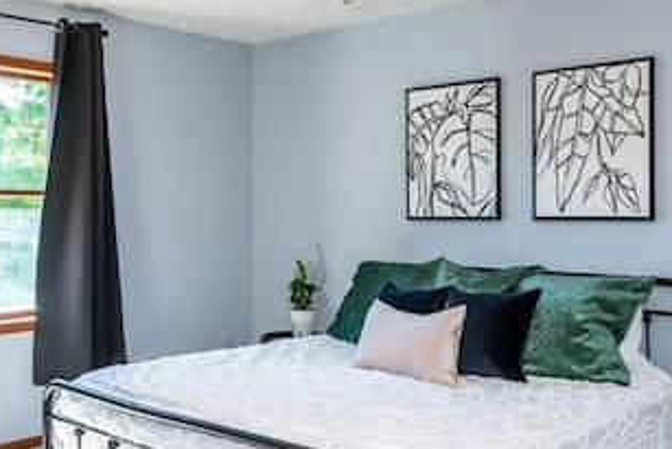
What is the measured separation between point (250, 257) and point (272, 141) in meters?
0.86

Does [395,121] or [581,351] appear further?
[395,121]

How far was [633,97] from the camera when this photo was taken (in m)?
3.74

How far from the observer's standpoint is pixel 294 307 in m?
5.09

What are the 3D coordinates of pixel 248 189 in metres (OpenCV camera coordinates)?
(-0.63, -0.25, 5.60)

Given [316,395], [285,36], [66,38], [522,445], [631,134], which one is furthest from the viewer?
[285,36]

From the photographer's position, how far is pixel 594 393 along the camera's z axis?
9.91ft

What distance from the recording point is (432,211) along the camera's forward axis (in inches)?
179

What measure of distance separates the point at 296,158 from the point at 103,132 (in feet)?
4.39

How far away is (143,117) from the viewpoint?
4.93 metres

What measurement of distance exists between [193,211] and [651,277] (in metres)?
2.96

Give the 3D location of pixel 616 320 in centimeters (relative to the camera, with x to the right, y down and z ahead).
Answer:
(124, 42, 340)

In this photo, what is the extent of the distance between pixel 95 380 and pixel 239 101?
9.13 feet

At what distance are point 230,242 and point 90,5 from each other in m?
1.83

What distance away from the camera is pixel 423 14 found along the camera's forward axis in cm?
459

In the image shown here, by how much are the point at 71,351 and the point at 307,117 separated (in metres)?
2.13

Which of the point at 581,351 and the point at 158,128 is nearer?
the point at 581,351

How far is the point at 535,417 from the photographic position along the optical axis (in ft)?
8.72

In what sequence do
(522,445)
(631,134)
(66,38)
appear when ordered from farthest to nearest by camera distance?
(66,38) → (631,134) → (522,445)

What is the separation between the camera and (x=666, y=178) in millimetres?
3676

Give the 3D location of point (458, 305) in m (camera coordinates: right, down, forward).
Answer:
(0.55, 0.36, 3.46)

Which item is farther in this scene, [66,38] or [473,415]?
[66,38]

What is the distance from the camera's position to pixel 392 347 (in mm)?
3345
